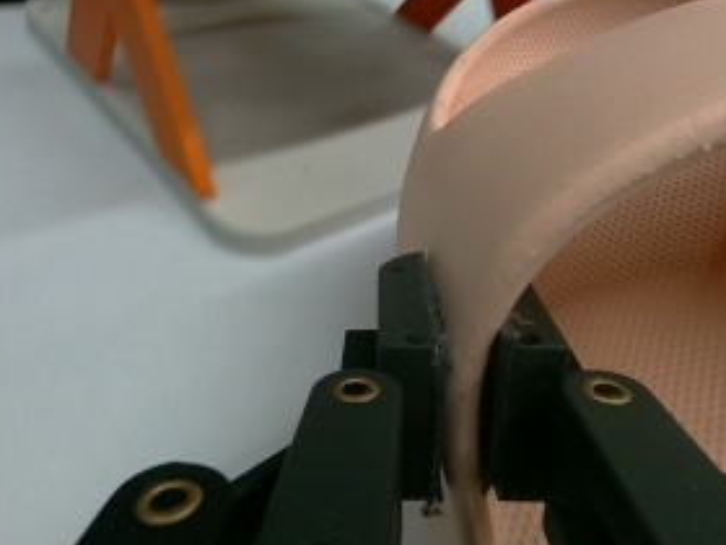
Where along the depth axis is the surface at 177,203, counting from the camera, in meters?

That's 0.242m.

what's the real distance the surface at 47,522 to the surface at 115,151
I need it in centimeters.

I'd say 17.0cm.

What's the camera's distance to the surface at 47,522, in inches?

Looks like 5.8in.

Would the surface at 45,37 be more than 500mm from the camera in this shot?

Nope

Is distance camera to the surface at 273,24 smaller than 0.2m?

Nope

